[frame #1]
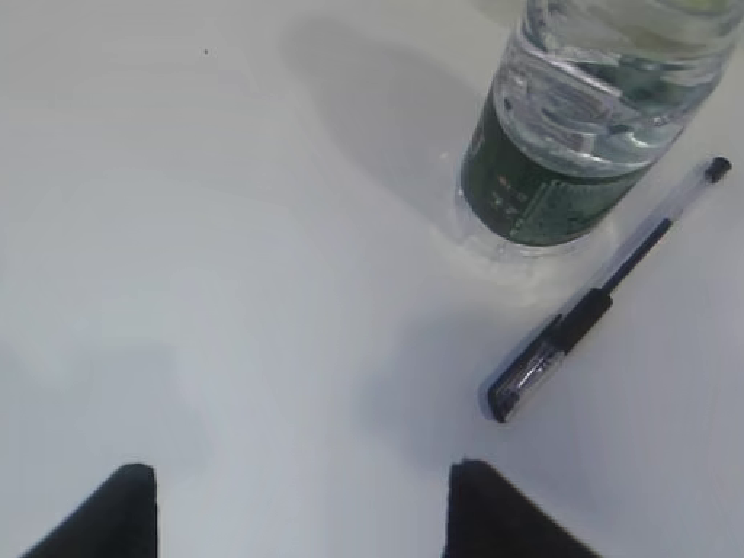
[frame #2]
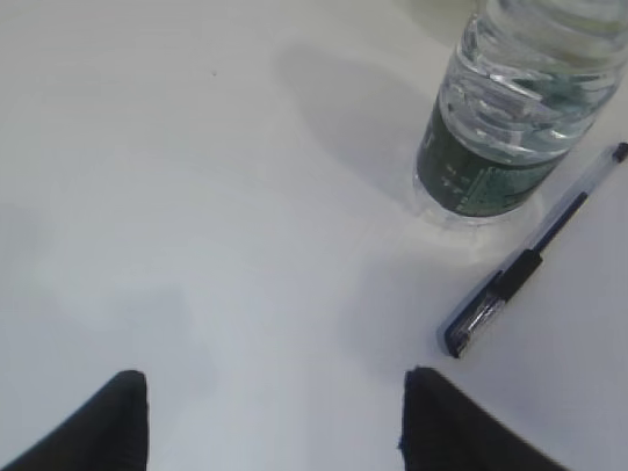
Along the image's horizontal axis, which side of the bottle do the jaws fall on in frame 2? left
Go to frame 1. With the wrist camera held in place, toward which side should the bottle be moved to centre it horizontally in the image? left
